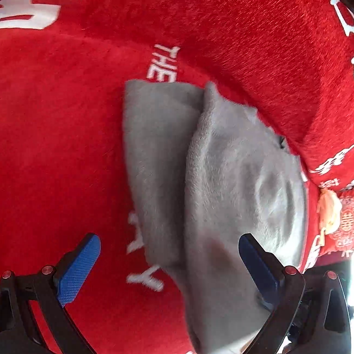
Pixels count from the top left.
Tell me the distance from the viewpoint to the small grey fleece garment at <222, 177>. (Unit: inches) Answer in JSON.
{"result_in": 6.2}
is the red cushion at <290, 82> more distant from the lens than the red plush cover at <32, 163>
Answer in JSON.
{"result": true}
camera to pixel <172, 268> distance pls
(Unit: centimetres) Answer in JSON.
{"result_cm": 12.7}
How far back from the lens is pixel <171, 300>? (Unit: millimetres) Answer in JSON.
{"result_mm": 132}
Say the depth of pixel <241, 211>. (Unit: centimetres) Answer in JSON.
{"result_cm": 16.4}
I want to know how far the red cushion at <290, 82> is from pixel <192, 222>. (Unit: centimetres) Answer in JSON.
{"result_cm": 22.2}
